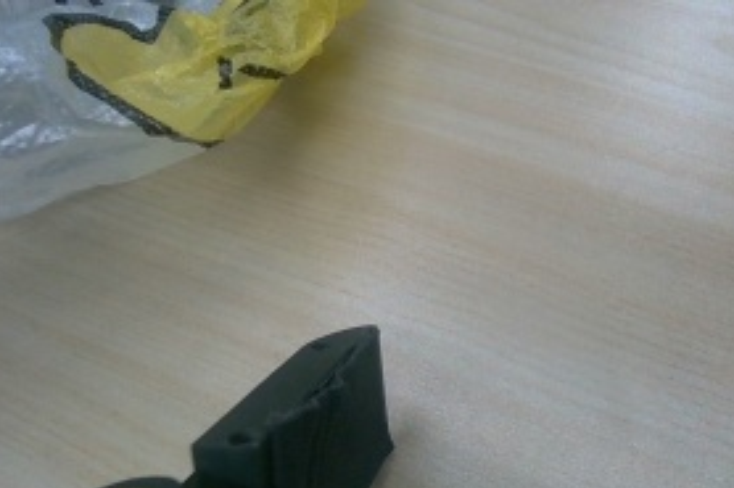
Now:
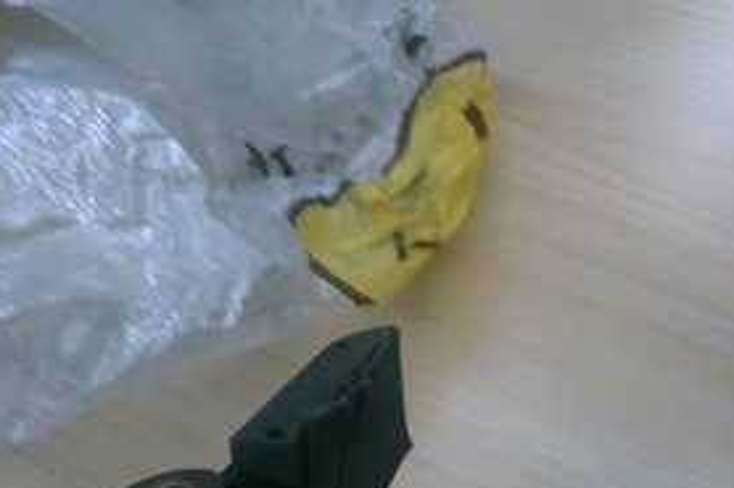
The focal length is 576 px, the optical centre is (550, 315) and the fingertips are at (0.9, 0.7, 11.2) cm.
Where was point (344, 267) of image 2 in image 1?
[147, 99]
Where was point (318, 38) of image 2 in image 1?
out of view
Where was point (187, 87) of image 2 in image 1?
out of view
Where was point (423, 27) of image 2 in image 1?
out of view
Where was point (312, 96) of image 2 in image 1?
out of view
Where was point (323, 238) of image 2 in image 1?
[122, 69]
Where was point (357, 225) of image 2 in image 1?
[176, 57]
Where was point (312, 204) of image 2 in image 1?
[107, 26]
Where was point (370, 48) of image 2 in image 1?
out of view
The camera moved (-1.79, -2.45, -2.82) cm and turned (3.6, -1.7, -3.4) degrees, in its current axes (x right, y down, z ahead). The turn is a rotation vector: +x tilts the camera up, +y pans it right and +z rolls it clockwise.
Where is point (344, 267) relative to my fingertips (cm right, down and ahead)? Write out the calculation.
Match in image 1: (147, 99)
Lens distortion: small
Without the rotation = (147, 99) rotated by (-3.6, 1.7, 3.4) degrees = (192, 121)
Shift in x = 192 - 344 = -152 px
Pixels from centre = 192 - 550 = -358 px
Depth = (focal length · move right - pixels from centre · move ahead) / shift = (576 · (-1.79) - (-358) · (-2.82)) / (-152) = (-1031.04 - 1009.56) / (-152) = -2040.6 / (-152) = 13.4 cm
Right of the camera = (x - centre x) · depth / focal length = (344 - 550) · 13.4 / 576 = -4.8 cm
Down from the camera = (y - centre y) · depth / focal length = (267 - 315) · 13.4 / 576 = -1.1 cm
Offset = (right, down, depth) - fingertips = (-4.8, -1.1, 13.4) - (0.9, 0.7, 11.2) = (-5.7, -1.8, 2.2) cm
Between the fingers? no
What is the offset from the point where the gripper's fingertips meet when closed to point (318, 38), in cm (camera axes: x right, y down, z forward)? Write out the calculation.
Match in image 1: out of view, so can't triangulate
Depth ≈ 17.1 cm
Right of the camera = (x - centre x) · depth / focal length = (318 - 550) · 17.1 / 576 = -6.9 cm
Down from the camera = (y - centre y) · depth / focal length = (38 - 315) · 17.1 / 576 = -8.2 cm
Offset = (right, down, depth) - fingertips = (-6.9, -8.2, 17.1) - (0.9, 0.7, 11.2) = (-7.8, -8.9, 5.9) cm
Between the fingers? no
